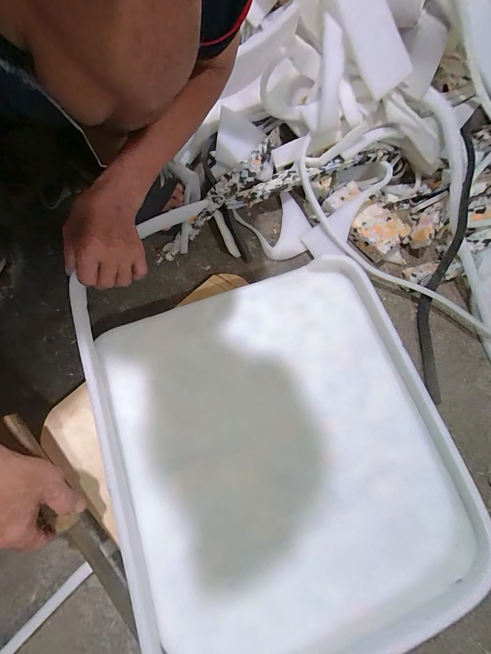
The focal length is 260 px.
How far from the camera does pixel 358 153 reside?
0.502 meters

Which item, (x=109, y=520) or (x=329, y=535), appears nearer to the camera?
(x=329, y=535)

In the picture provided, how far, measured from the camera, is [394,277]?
49.5cm

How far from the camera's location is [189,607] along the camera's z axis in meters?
0.317

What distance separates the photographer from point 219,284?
0.480 metres

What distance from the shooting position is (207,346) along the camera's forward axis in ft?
1.353

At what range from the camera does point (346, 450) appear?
14.66 inches

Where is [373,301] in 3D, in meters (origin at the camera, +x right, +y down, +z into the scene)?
(0.195, -0.039, 0.398)

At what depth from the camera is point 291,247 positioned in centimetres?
52.0

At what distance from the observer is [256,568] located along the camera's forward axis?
1.101ft

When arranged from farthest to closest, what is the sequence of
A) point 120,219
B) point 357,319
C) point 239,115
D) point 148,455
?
1. point 239,115
2. point 357,319
3. point 148,455
4. point 120,219

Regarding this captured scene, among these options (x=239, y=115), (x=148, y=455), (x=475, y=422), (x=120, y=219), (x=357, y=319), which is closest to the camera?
(x=120, y=219)

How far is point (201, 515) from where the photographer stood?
1.160 feet

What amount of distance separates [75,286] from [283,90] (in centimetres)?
52.7

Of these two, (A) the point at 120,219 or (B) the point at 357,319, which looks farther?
(B) the point at 357,319

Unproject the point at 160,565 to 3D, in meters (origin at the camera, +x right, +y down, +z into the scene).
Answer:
(-0.105, 0.296, 0.325)

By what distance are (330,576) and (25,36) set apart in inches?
22.17

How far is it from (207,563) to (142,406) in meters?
0.217

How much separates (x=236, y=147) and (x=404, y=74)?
0.311 meters

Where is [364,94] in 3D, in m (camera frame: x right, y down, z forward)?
(0.213, -0.417, 0.469)

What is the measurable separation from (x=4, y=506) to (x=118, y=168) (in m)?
0.383

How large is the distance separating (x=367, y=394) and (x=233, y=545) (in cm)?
27.5

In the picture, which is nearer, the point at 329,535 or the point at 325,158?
the point at 329,535
